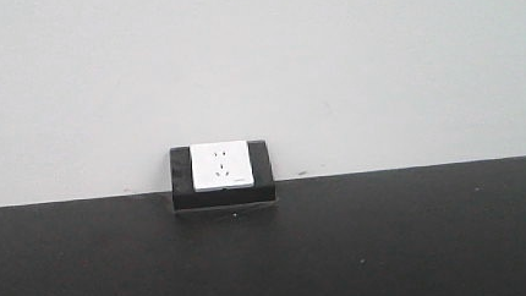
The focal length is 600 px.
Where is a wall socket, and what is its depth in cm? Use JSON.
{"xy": [223, 173], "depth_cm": 84.6}
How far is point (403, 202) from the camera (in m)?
0.813
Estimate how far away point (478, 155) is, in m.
0.960
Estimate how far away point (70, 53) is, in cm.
82.5
